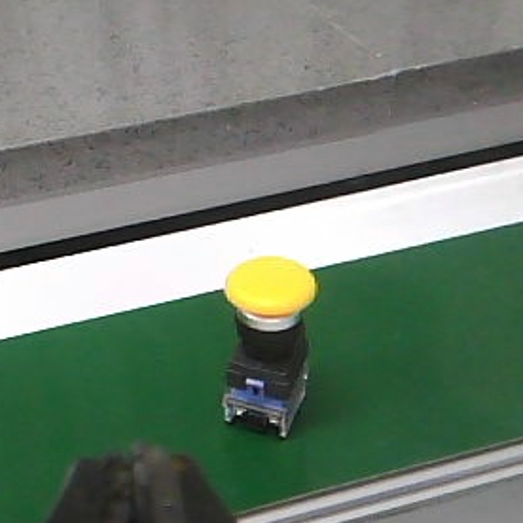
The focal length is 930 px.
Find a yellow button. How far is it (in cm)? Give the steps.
Position in the image: (270, 285)
Endpoints: (226, 286), (315, 286)
Span in pixels = 315 - 226 = 89 px
True span ~ 3.6 cm
Depth = focal length * true span / span in pixels = 930 * 3.6 / 89 = 37.6 cm
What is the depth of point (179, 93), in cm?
65.1
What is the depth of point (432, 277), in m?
0.504
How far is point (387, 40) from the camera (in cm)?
70.2
